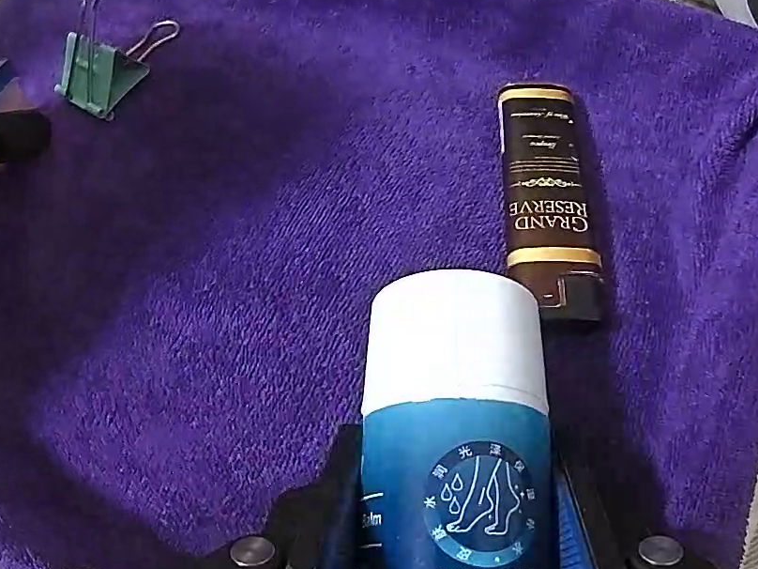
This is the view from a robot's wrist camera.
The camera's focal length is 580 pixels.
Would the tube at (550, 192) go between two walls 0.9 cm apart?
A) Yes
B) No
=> B
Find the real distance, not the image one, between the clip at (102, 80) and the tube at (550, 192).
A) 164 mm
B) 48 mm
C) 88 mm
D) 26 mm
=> A
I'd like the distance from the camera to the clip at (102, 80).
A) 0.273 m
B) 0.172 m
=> B
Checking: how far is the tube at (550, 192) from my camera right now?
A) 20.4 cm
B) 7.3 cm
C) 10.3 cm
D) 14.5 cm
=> D
